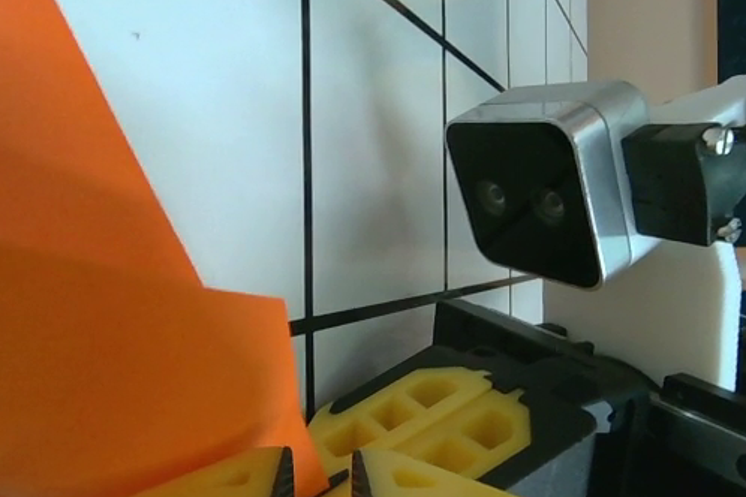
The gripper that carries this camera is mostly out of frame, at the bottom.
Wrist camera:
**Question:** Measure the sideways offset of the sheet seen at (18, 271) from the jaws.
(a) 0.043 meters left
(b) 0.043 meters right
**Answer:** a

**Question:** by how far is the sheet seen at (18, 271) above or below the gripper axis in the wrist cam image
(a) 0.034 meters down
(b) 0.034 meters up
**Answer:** b

